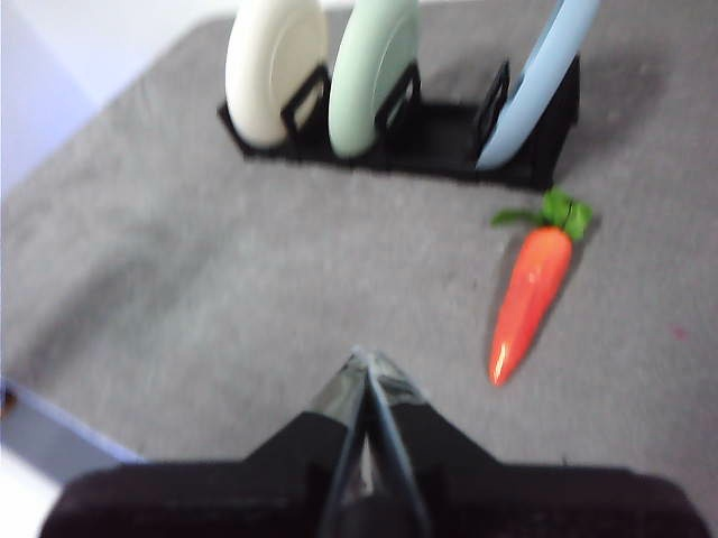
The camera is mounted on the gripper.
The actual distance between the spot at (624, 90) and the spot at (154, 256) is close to five hundred sixty-two millimetres.
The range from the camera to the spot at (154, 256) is six hundred six millimetres.
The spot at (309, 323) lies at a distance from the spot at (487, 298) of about one hundred sixty-seven millimetres.
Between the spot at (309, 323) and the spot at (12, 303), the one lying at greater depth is the spot at (12, 303).
